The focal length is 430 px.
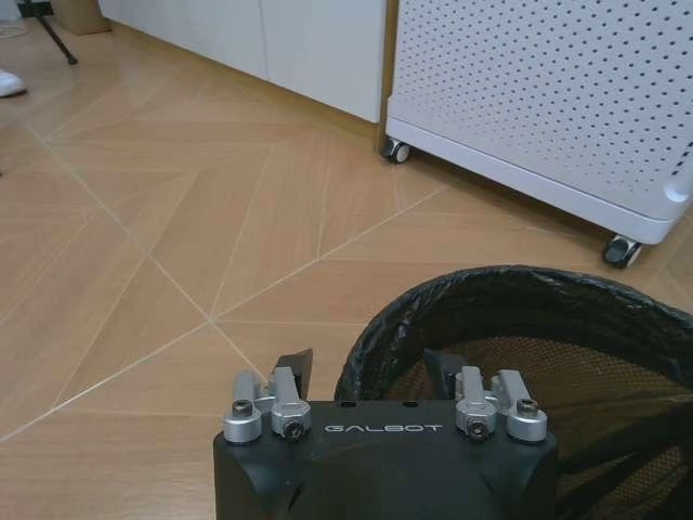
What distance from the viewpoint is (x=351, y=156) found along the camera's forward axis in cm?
97.4

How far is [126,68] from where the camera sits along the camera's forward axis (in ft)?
4.724

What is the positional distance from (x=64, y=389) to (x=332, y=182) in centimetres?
58.2

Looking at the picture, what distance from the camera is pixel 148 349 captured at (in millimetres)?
548

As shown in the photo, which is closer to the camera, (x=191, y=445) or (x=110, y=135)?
(x=191, y=445)

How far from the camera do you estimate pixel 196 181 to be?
87.6 cm

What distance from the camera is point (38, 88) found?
1285 mm

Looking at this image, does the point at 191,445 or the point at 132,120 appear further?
the point at 132,120

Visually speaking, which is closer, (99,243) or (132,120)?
(99,243)

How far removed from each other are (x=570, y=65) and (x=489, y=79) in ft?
0.427

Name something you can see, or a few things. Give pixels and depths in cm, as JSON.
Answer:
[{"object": "white perforated appliance", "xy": [540, 99], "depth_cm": 66.2}]

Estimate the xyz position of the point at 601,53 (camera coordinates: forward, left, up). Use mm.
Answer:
(578, -348, 291)

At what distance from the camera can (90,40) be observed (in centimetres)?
171.9

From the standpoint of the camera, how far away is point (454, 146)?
818 mm

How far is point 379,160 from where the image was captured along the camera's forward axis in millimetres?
962

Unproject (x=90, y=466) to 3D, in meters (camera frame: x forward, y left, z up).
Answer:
(0.435, 0.262, -0.204)

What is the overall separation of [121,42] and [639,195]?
1884 mm

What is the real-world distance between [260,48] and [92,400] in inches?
37.19
